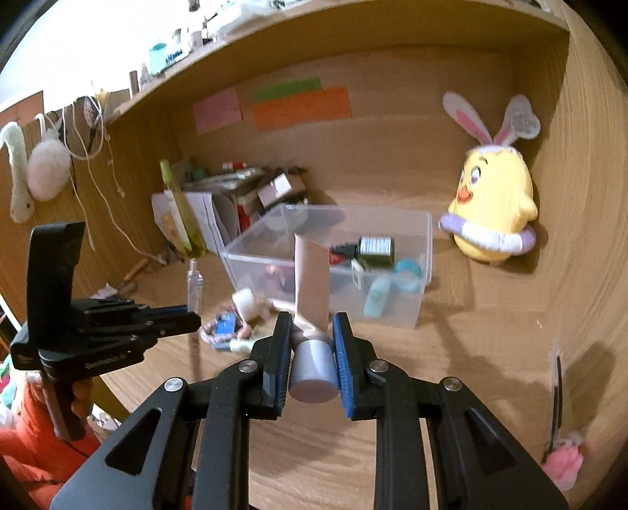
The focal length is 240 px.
Q: Is the spot at (435, 278) in front of the spot at (367, 326), as seen from the camera? Return a boolean.
A: false
Q: Is the spot at (264, 422) in front of the spot at (172, 88), as seen from the camera? Return a boolean.
A: true
Q: Is the spot at (327, 117) in front of the spot at (303, 404), as seen from the camera? Return a boolean.
A: false
Q: How far from the camera would you say the spot at (285, 434) is, in centimetres? Tell me briefly.
A: The spot at (285, 434) is at a depth of 17.5 centimetres.
Q: Distance of the spot at (435, 278) relative to the spot at (327, 117), in centimetres? Use a full sentence.
A: A straight line from the spot at (327, 117) to the spot at (435, 278) would be 34.2 centimetres long.
